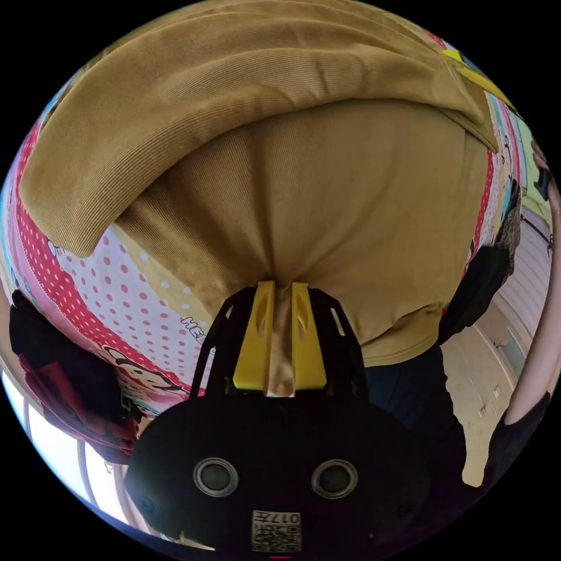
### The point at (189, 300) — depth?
That's 131 millimeters.

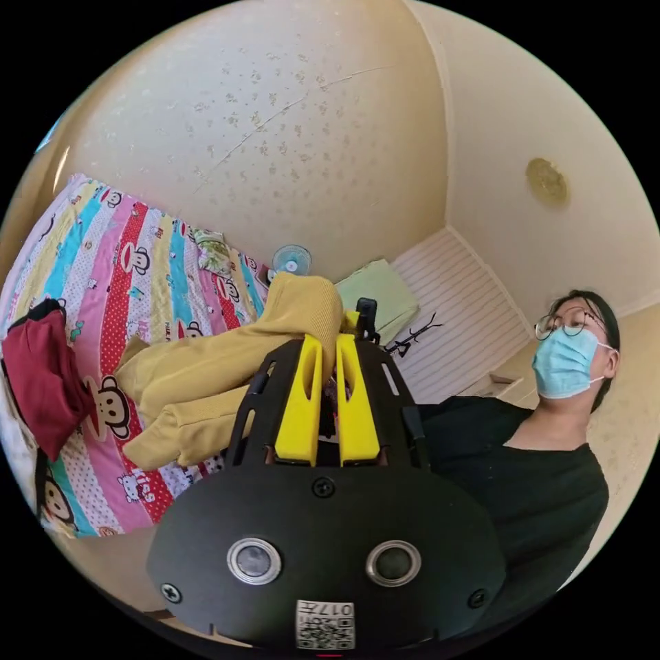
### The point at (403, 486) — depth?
That's 45 millimeters.

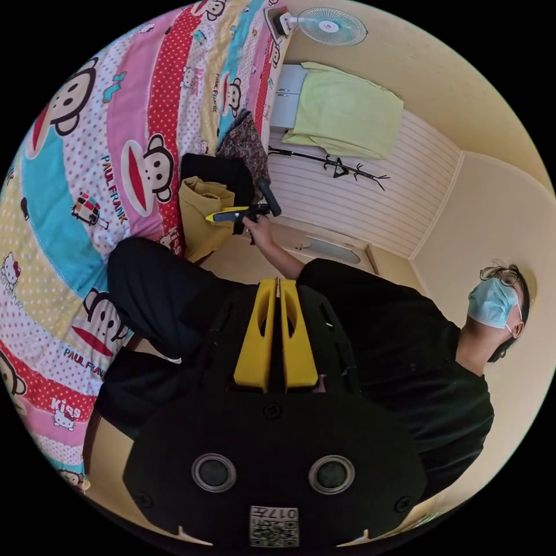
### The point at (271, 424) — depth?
That's 42 millimeters.

